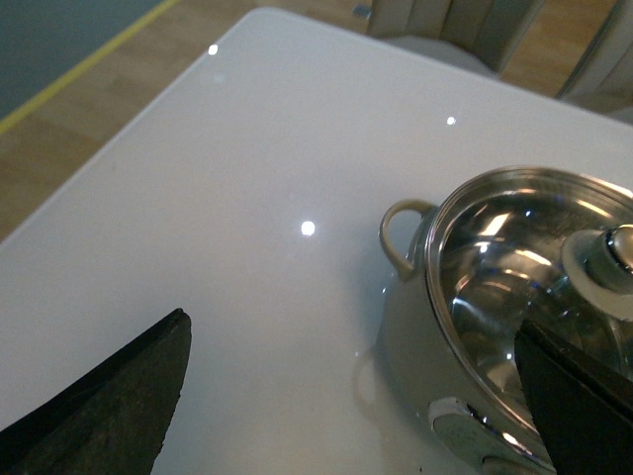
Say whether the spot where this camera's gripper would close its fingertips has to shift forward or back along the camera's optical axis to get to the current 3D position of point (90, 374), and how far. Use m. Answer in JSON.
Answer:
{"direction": "back", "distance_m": 0.027}

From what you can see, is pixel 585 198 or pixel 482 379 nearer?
pixel 482 379

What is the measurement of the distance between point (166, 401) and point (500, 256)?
0.37m

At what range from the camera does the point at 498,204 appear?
0.35 meters

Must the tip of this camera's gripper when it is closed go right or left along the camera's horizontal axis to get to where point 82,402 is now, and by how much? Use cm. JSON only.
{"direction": "left", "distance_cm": 4.9}

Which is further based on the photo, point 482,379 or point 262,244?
point 262,244

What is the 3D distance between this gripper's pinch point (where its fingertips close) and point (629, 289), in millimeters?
227

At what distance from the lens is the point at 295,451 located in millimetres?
341

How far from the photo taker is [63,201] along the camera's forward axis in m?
0.46

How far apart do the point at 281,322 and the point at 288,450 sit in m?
0.12

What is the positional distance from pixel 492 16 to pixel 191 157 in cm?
108.6

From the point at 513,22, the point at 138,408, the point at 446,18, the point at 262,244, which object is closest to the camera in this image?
the point at 138,408

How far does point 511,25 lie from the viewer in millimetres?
1112

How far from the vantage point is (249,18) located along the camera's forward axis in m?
0.72

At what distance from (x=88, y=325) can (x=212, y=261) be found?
13.5 centimetres

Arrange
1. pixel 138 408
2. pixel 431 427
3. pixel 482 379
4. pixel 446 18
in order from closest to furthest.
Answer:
pixel 138 408 < pixel 482 379 < pixel 431 427 < pixel 446 18

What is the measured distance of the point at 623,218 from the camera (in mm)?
341

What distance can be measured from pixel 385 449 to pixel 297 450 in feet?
0.26

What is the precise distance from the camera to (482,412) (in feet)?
0.78

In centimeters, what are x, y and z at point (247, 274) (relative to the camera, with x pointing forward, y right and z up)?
(43.3, -7.4, -3.3)

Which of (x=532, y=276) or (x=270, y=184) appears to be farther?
(x=270, y=184)

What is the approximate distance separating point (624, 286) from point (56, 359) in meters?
0.46

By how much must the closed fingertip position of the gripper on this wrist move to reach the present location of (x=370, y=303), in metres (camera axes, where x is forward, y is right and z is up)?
(0.324, 0.050, -0.042)

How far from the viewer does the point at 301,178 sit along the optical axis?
51.9 centimetres

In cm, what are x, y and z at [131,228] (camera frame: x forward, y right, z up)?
(45.3, -21.3, 1.8)

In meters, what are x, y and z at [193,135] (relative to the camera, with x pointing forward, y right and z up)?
(0.545, -0.169, 0.151)

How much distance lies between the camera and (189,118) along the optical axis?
56.3cm
